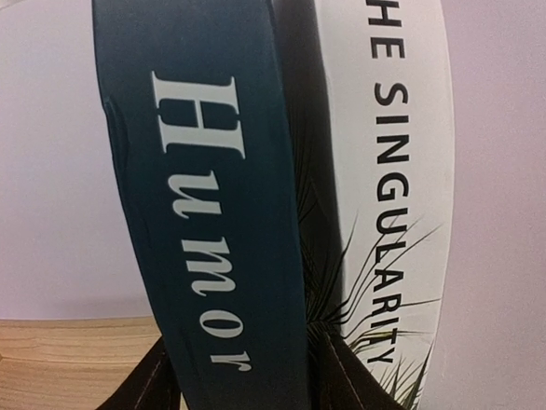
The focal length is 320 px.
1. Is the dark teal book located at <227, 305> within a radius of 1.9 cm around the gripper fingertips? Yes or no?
No
